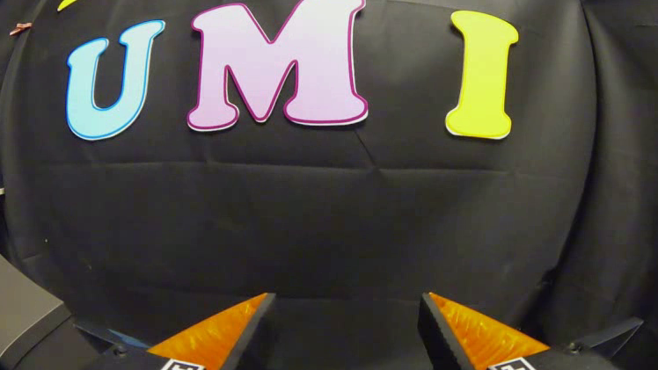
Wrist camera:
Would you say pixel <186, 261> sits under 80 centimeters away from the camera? yes
